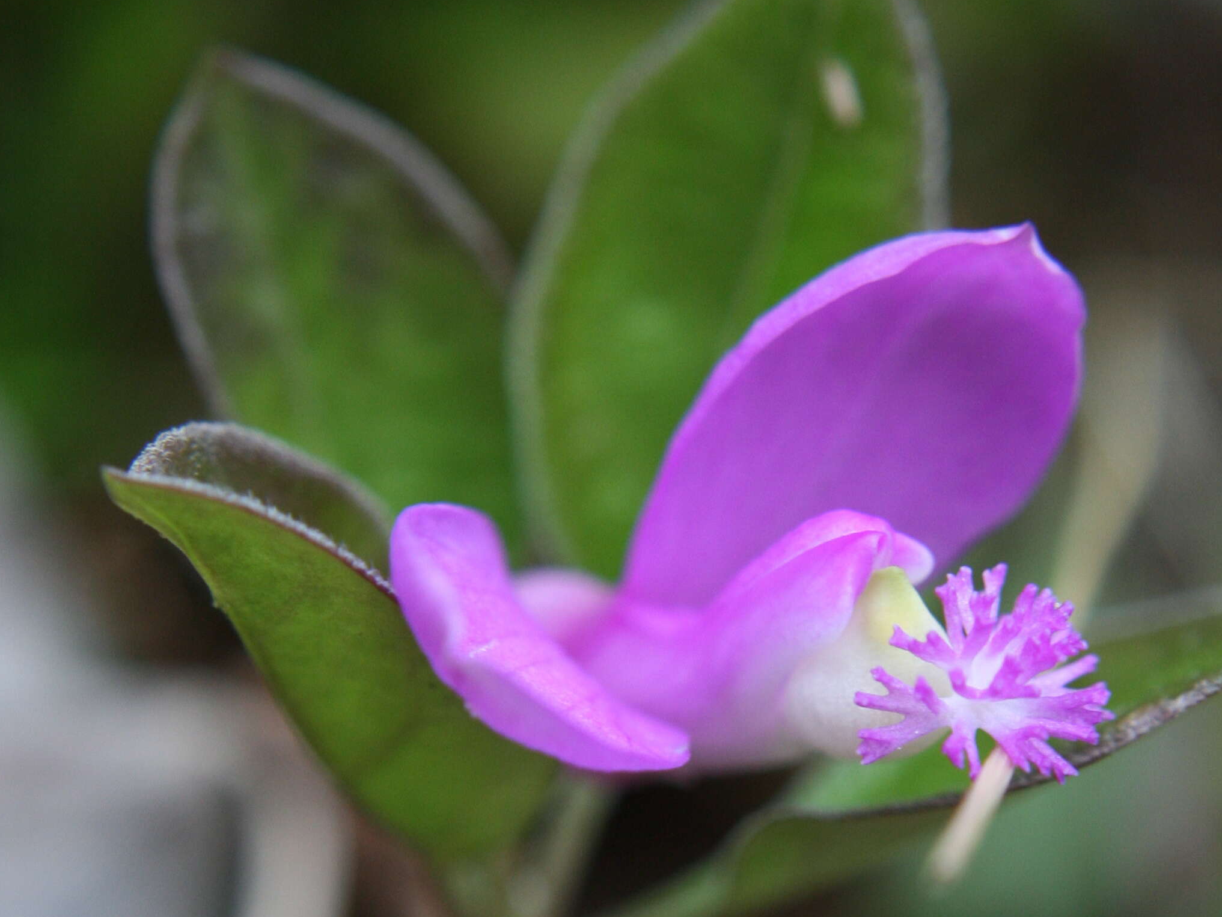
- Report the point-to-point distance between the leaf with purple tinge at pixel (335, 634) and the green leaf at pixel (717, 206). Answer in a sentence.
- A straight line from the leaf with purple tinge at pixel (335, 634) to the green leaf at pixel (717, 206) would be 27 mm long.
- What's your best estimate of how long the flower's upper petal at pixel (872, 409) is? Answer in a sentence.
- The true length of the flower's upper petal at pixel (872, 409), not its pixel size, is 16 mm.
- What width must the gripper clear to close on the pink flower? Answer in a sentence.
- The span of the pink flower from edge to edge is 15 mm.
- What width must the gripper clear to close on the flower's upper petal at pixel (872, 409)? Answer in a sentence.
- The true width of the flower's upper petal at pixel (872, 409) is 10 mm.
